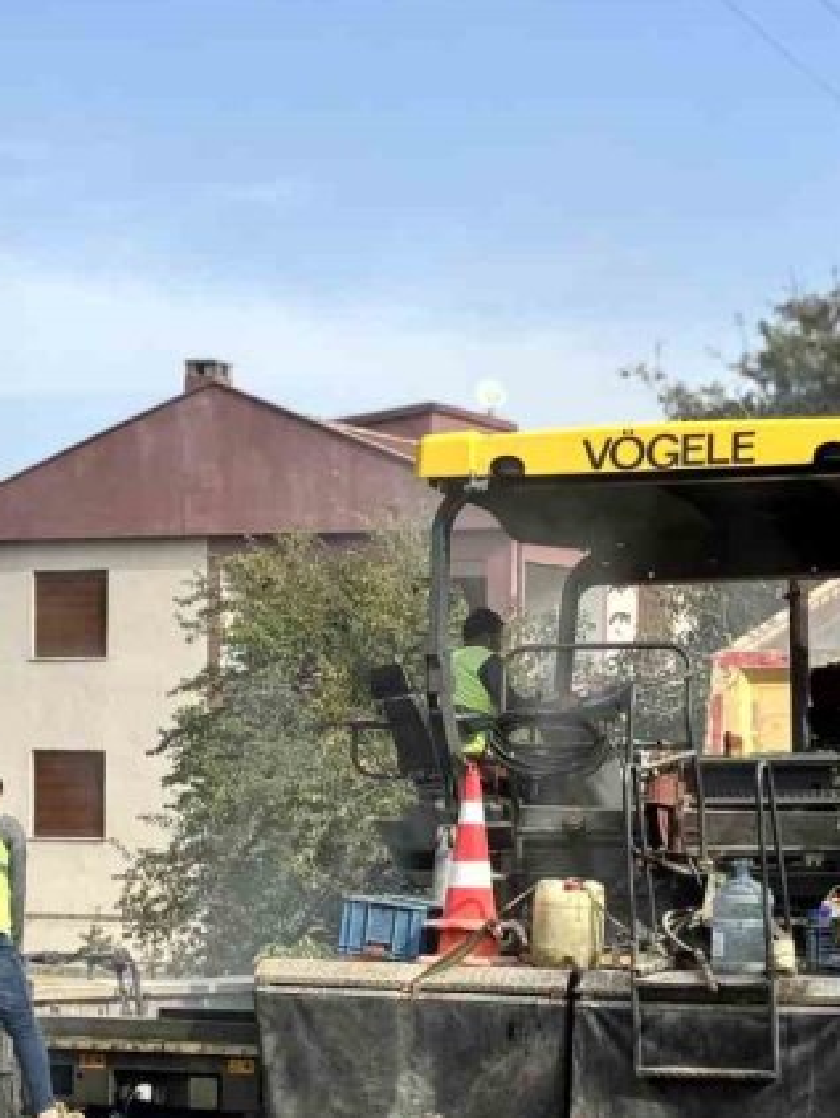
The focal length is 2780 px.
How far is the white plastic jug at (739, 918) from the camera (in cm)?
807.0
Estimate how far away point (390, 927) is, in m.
8.781
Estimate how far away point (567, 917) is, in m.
8.344
